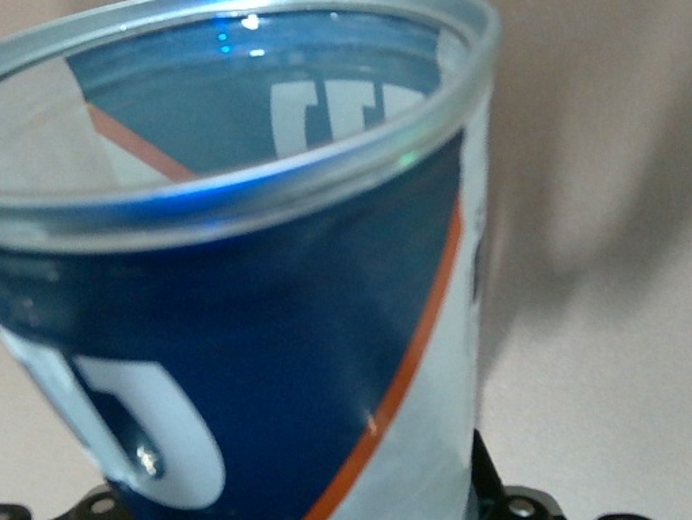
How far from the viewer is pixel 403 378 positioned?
8.4 centimetres

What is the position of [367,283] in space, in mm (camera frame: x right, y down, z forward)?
(3, 3, 75)

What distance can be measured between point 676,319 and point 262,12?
13.2 cm

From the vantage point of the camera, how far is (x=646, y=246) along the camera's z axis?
12.7 cm

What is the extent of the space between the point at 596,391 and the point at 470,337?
5.1 cm

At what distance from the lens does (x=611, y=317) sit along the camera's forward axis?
0.14 m

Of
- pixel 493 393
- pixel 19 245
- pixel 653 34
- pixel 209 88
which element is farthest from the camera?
pixel 493 393

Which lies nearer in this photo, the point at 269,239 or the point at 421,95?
the point at 269,239

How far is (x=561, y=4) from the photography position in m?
0.10

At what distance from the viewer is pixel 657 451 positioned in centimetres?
17.6

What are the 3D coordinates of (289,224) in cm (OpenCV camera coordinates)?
(-0.7, -0.4, 6.2)

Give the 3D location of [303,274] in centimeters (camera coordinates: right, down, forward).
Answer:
(-0.5, 0.2, 6.8)

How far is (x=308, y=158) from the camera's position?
0.07 m

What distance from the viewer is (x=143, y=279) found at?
6.4cm

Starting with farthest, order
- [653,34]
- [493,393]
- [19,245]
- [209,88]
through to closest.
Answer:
[493,393]
[209,88]
[653,34]
[19,245]

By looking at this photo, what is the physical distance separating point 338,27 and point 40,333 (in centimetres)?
8.6

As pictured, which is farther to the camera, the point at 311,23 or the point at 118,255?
the point at 311,23

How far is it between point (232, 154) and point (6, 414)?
0.16 metres

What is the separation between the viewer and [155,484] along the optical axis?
8.3 centimetres

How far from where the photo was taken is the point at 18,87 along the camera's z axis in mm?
117

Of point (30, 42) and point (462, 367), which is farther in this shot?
point (462, 367)

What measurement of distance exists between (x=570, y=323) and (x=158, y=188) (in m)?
0.12
